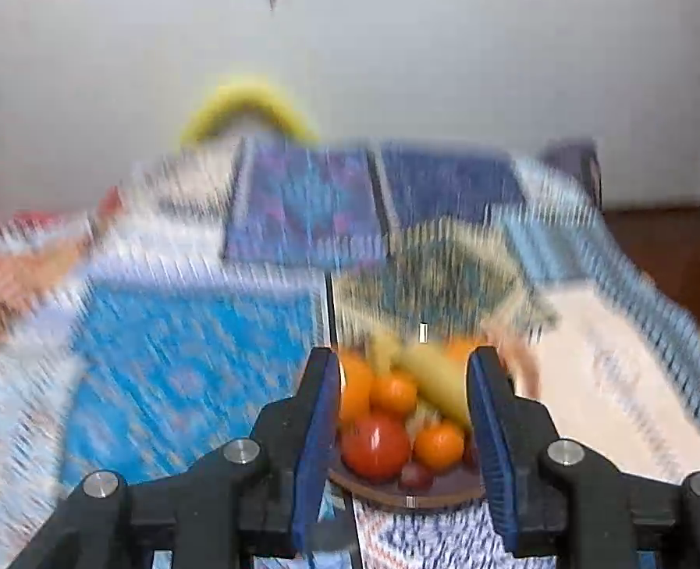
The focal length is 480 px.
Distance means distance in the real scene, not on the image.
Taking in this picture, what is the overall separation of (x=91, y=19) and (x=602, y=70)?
1647 millimetres

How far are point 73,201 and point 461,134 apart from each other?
129.2cm

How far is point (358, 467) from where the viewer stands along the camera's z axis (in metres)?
0.311

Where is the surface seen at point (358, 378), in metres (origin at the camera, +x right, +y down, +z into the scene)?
(0.006, 0.069, 0.349)

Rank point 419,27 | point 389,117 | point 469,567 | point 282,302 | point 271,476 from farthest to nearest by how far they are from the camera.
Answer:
point 389,117 > point 419,27 > point 282,302 > point 469,567 > point 271,476

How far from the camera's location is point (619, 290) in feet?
1.761

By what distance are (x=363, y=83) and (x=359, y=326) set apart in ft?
3.401

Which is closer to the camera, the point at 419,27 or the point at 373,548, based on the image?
the point at 373,548

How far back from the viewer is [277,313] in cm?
48.4

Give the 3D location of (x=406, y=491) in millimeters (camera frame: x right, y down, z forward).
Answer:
(36, 144, 309)

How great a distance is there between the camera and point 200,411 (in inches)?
14.46

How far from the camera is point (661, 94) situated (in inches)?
57.78

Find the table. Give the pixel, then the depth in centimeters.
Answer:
(186, 361), 40.9 centimeters

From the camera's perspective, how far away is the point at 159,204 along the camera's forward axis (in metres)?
0.550

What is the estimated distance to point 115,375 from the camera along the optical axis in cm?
36.3

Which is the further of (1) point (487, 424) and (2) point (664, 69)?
(2) point (664, 69)

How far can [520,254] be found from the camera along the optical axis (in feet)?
1.892

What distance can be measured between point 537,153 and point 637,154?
511mm
